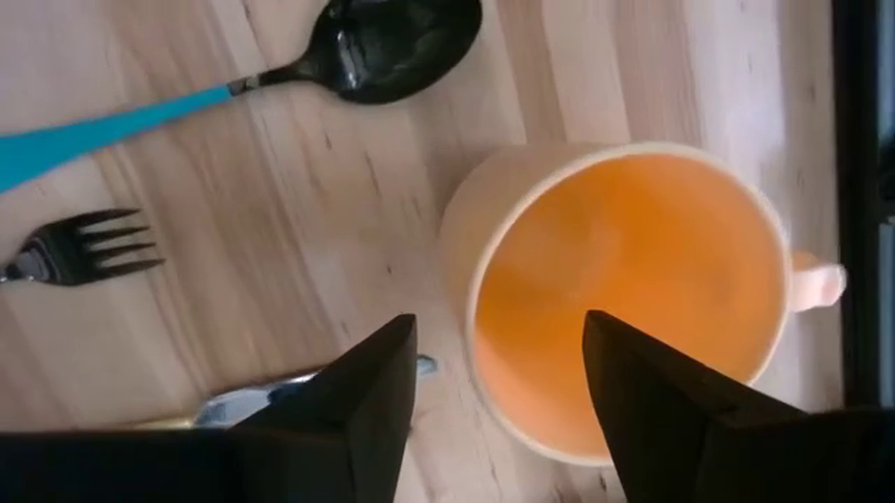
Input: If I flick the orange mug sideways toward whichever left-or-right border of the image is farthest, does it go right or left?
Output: left
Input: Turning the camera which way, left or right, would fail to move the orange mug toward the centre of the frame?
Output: left
